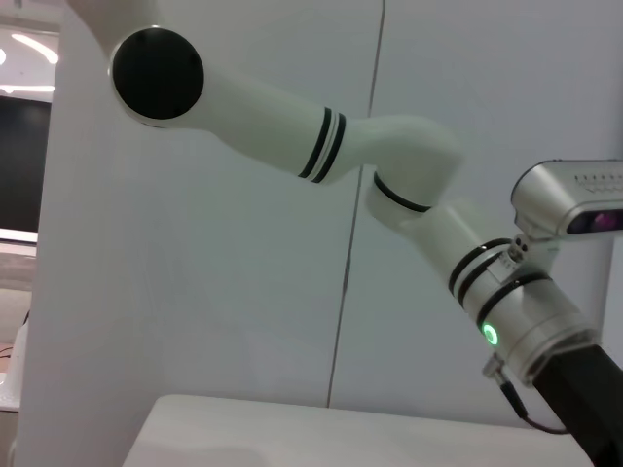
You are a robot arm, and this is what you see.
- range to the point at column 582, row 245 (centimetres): 79.3
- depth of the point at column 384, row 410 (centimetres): 78.2
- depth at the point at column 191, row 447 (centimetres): 60.6
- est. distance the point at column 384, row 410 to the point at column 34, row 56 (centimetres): 348.7
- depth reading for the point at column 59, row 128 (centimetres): 70.9
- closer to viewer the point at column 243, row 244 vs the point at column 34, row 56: point at column 243, row 244
